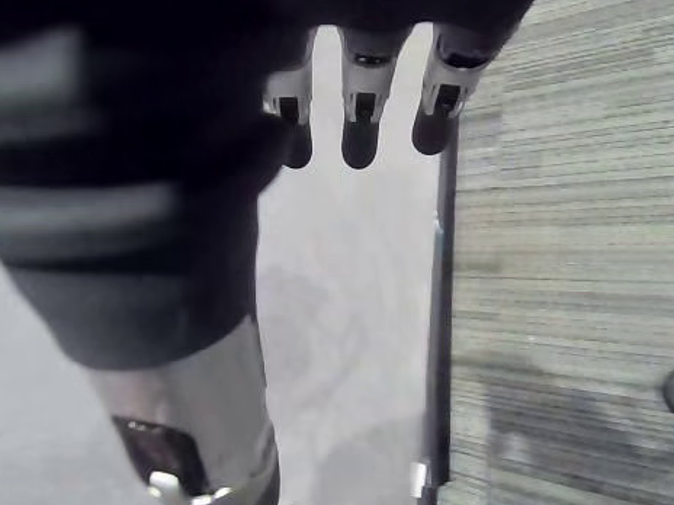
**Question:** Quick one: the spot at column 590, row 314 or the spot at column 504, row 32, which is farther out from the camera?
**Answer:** the spot at column 590, row 314

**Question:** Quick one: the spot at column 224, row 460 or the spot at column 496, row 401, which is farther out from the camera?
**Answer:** the spot at column 496, row 401

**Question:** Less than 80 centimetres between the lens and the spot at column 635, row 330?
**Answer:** yes

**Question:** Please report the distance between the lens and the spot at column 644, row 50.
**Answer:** 64.8 centimetres

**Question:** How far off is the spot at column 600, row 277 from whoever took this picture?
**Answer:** 60.4 centimetres

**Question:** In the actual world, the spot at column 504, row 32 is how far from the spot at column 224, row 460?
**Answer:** 11.4 centimetres

